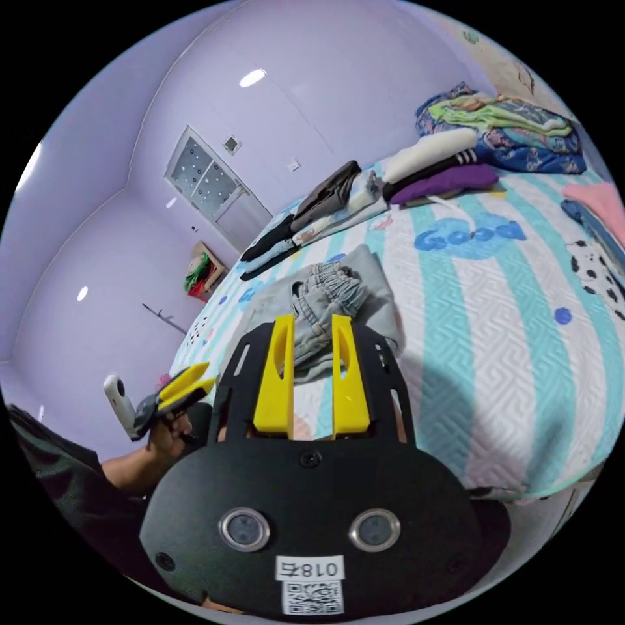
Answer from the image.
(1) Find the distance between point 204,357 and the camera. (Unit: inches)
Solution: 23 in.
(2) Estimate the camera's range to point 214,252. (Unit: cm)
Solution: 217 cm.
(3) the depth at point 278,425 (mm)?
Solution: 59 mm.
